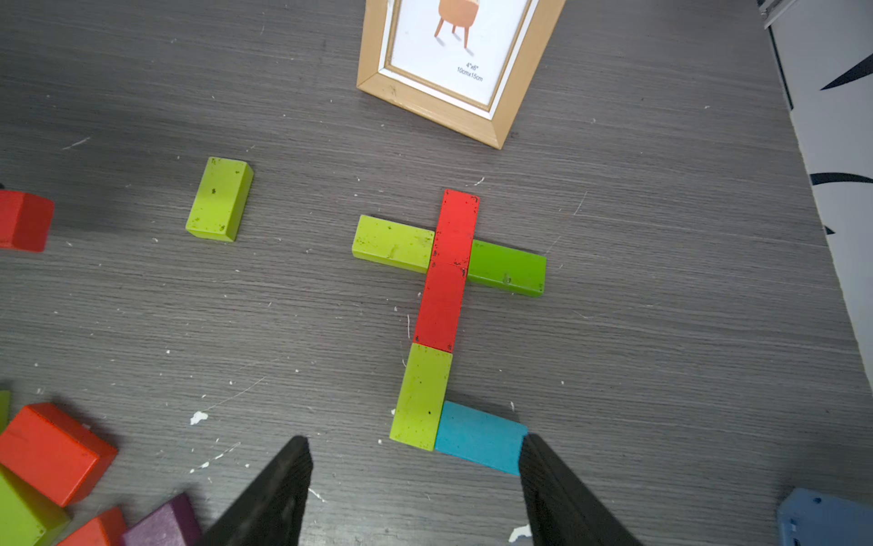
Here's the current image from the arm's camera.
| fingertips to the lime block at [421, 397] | 10.9 cm |
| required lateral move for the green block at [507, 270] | right |
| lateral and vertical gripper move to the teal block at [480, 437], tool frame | 3.8 cm to the right; 8.8 cm down |
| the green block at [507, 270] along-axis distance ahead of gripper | 14.4 cm |
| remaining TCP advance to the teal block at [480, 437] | 7.1 cm |
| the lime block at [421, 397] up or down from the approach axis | down |
